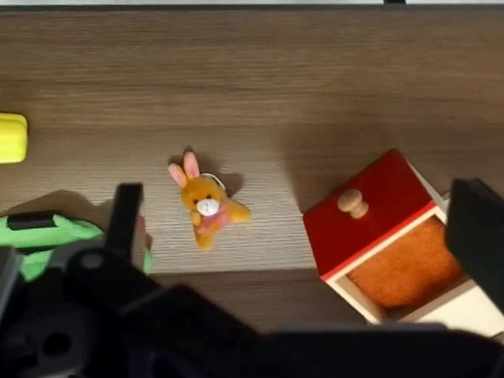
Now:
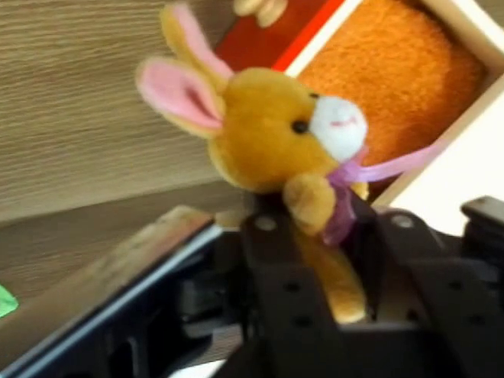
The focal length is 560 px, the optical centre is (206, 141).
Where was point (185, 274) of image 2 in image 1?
on the gripper
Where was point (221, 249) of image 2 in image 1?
on the gripper
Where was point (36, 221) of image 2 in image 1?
[192, 275]
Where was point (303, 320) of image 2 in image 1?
on the gripper
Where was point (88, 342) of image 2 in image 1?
on the gripper
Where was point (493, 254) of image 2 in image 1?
on the gripper
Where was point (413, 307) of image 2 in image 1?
on the gripper
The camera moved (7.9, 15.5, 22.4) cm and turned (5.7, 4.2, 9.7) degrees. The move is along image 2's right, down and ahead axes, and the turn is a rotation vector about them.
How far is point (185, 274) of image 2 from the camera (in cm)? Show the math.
In image 1: it moves with the camera, so can't triangulate
Depth ≈ 11.2 cm
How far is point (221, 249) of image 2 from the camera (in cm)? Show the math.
In image 1: it moves with the camera, so can't triangulate
Depth ≈ 12.2 cm
